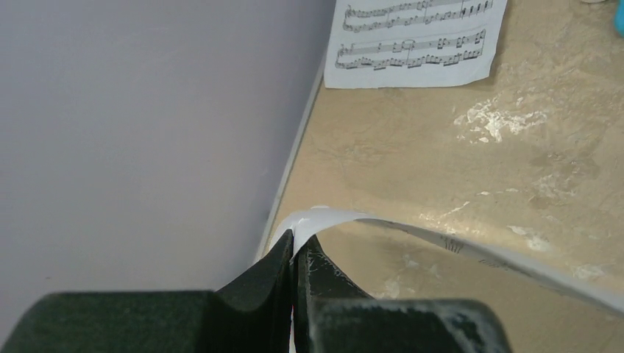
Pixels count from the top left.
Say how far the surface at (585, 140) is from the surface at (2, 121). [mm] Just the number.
467
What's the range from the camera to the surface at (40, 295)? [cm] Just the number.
28.8
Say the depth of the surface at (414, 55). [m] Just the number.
0.362
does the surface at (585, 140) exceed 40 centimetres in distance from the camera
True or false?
false
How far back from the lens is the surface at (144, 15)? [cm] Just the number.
29.3
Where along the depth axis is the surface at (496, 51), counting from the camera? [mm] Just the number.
315
